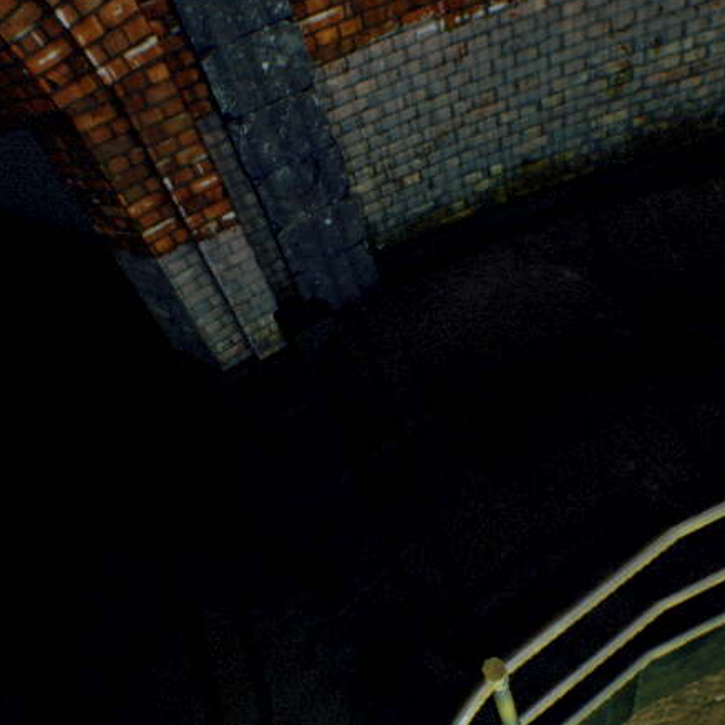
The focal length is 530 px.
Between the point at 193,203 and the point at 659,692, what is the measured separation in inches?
163

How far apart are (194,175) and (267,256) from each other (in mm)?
819

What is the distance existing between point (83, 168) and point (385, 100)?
218 centimetres

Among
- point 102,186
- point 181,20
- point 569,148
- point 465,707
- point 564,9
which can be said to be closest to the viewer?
point 465,707

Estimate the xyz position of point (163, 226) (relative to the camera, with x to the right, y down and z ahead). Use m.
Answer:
(-1.41, -0.94, 3.91)

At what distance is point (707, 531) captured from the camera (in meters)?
2.75

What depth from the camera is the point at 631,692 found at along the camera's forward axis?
2.49 m

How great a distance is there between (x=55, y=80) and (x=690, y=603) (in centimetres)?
447

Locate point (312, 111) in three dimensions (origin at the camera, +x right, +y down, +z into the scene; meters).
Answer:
(-0.34, -1.67, 3.80)

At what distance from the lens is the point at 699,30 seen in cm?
415

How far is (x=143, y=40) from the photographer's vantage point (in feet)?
10.8

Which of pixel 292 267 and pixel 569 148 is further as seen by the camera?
pixel 569 148

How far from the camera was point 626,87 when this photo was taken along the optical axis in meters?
4.36

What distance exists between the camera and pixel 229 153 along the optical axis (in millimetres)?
3882

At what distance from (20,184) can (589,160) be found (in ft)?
24.9

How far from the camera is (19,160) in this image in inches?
281

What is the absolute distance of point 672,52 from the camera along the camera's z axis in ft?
13.9

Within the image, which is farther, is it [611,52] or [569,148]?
[569,148]

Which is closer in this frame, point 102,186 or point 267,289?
point 102,186

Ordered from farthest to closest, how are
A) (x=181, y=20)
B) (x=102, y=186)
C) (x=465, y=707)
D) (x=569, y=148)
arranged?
(x=569, y=148), (x=102, y=186), (x=181, y=20), (x=465, y=707)

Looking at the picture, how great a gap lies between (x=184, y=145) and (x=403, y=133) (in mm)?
1642

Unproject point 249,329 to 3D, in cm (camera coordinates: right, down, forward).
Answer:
(-92, -25, 439)

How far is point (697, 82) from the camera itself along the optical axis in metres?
4.35
